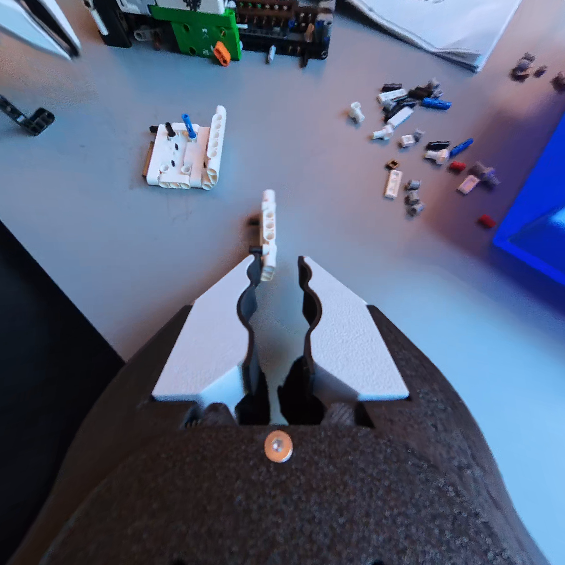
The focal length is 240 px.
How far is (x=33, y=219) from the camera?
0.174 meters

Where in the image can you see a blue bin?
(535, 213)

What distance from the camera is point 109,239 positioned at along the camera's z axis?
0.171 m

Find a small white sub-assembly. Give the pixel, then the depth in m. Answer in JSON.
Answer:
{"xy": [183, 152], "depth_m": 0.189}

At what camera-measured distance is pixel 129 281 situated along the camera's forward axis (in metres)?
0.162

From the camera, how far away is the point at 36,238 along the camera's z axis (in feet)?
0.556

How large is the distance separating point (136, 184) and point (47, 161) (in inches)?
2.98

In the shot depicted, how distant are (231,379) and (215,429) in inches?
0.64

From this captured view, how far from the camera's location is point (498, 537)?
41 mm

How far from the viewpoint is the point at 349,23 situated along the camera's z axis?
0.239 meters

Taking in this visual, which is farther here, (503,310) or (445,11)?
(445,11)

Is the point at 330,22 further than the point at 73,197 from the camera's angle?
Yes

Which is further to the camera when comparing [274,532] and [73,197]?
[73,197]

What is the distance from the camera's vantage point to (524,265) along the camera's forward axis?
0.171 metres

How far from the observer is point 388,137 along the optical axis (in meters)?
0.197

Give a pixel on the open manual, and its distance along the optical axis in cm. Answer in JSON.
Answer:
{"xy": [443, 24], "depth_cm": 23.5}

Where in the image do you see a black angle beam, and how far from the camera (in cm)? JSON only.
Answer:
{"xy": [31, 120], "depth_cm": 18.7}

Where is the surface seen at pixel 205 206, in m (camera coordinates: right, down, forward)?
(-0.058, -0.057, 0.180)

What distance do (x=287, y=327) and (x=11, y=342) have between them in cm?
17.9

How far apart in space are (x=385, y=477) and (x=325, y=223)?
0.513 ft

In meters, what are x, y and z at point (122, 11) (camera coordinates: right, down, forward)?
(-0.142, -0.241, 0.211)
